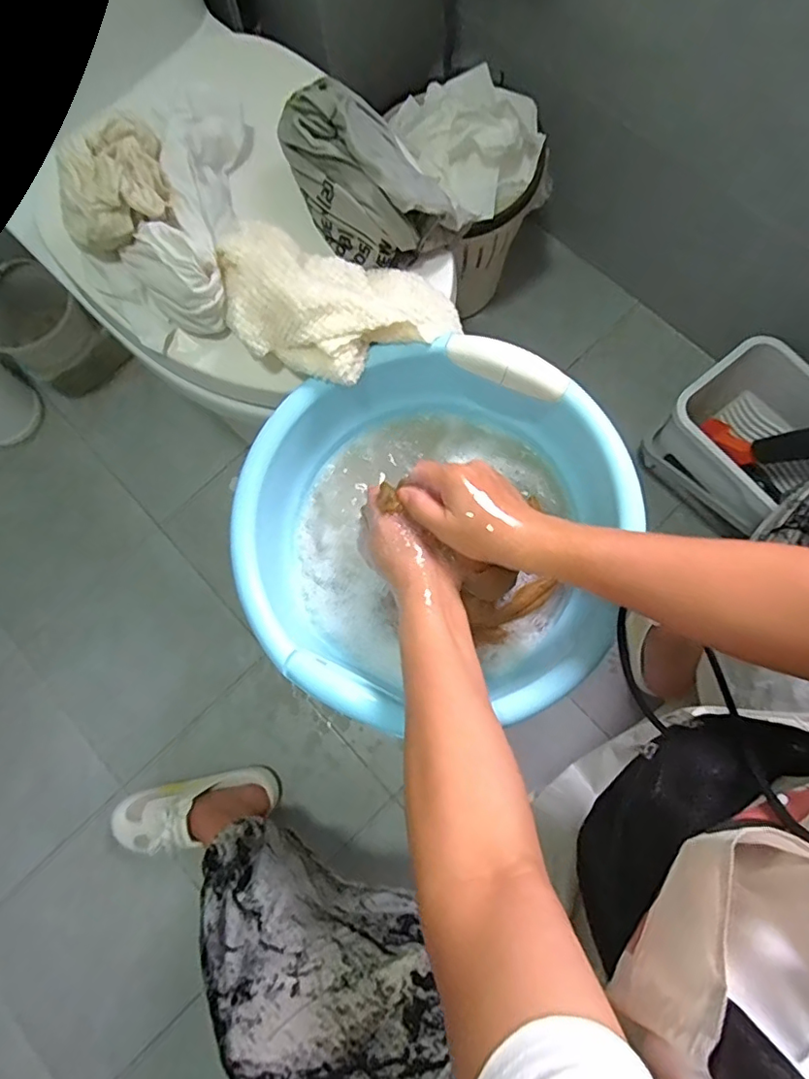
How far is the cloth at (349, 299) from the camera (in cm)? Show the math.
Edge pixels: (215, 249), (459, 332)
Actual size ≈ 23.1 cm
Size in the image = √((459 − 215)² + (332 − 249)²) = 258 px
Focal length ≈ 550 px
Distance from the camera = focal length × actual size ÷ size in the image = 550 × 23.1 ÷ 258 = 49.2 cm
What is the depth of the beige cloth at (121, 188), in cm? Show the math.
Edge pixels: (114, 115), (114, 260)
Actual size ≈ 13.1 cm
Size in the image = 260 − 115 = 145 px
Distance from the camera = focal length × actual size ÷ size in the image = 550 × 13.1 ÷ 145 = 49.7 cm
